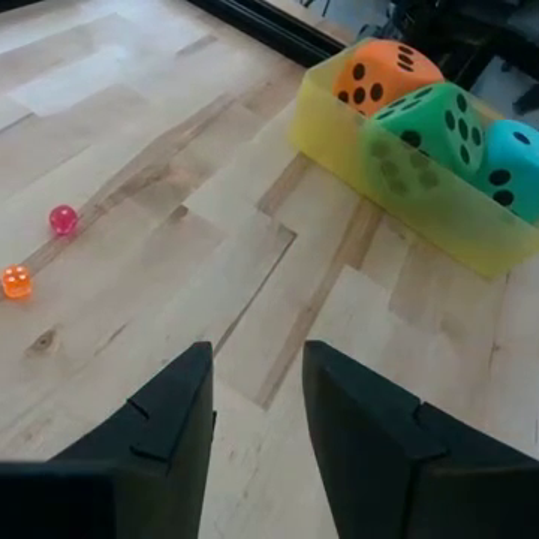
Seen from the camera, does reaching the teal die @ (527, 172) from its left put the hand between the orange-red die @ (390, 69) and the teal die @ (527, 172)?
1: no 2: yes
2
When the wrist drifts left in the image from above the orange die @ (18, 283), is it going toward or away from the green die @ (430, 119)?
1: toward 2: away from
2
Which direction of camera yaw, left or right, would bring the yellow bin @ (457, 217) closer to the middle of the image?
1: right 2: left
1
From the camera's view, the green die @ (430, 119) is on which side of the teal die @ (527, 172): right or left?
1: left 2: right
1
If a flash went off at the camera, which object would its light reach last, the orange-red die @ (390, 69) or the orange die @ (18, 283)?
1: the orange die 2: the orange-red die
2
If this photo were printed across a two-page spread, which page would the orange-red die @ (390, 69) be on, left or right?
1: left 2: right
2
